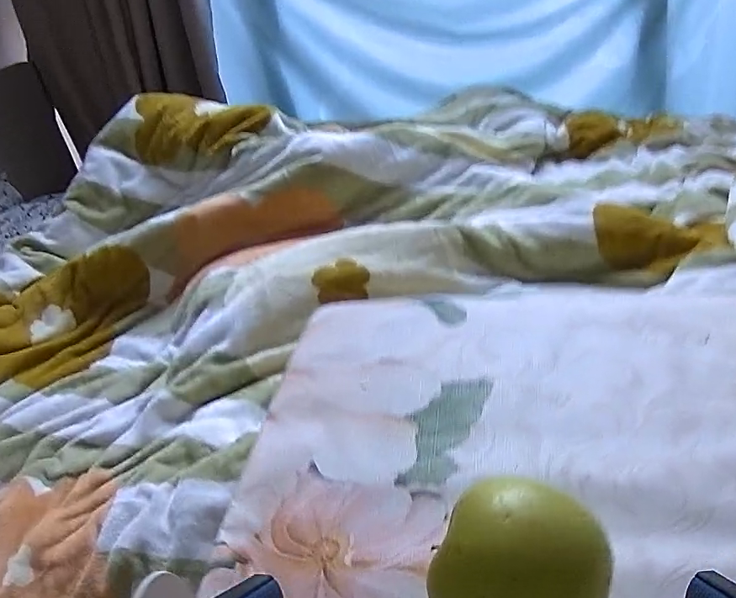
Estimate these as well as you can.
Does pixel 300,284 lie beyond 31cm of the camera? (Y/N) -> Y.
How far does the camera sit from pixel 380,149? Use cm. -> 88.5cm.
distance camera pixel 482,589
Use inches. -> 5.9in.
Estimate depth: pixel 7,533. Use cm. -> 52.2cm.
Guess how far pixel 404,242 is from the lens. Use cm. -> 72.4cm.
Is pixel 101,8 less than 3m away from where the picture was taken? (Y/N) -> Y.
